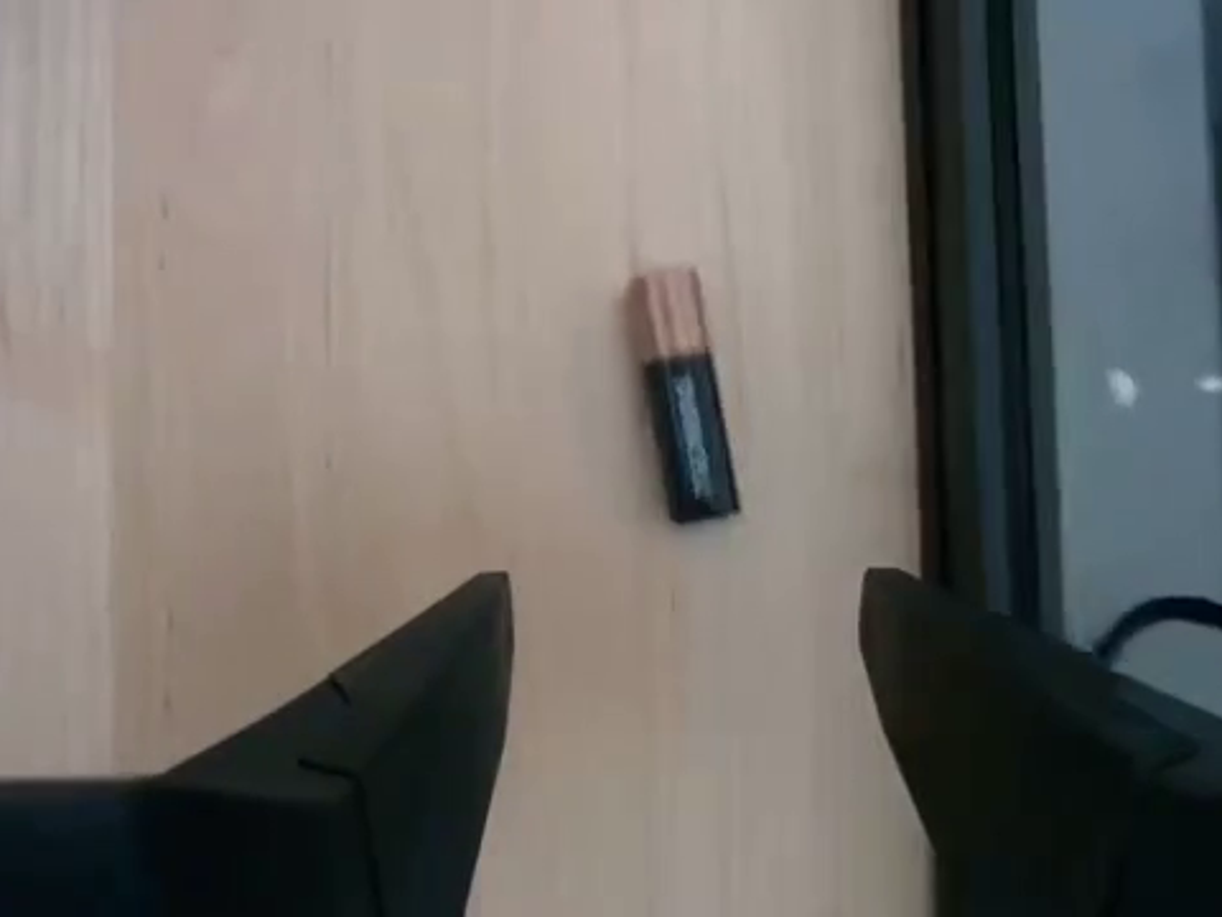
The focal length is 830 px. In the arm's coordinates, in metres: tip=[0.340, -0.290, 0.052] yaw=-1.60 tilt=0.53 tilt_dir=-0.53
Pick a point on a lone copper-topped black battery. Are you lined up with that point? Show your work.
Lone copper-topped black battery: at (686, 429)
Going straight down, the gripper lands at: (589, 585)
Gap right in the picture ≈ 0.014 m
Gap up in the picture ≈ 0.029 m
Picture right, in the arm's axes = (cos(yaw), sin(yaw)) = (cos(-1.60), sin(-1.60)) = (-0.029, -1.000)
Picture up, in the arm's axes = (-sin(yaw), cos(yaw)) = (1.000, -0.029)
Move = gap right × picture right + gap up × picture up = 0.014 × (-0.029, -1.000) + 0.029 × (1.000, -0.029) = (0.029, -0.015) m
Goal = tip + move = (0.340, -0.290) + (0.029, -0.015) = (0.369, -0.305) m
Distance to move = √(0.029² + (-0.015)²) = 0.033 m
Lined up (within 0.02 m)? 0.033 ≥ 0.02, so no
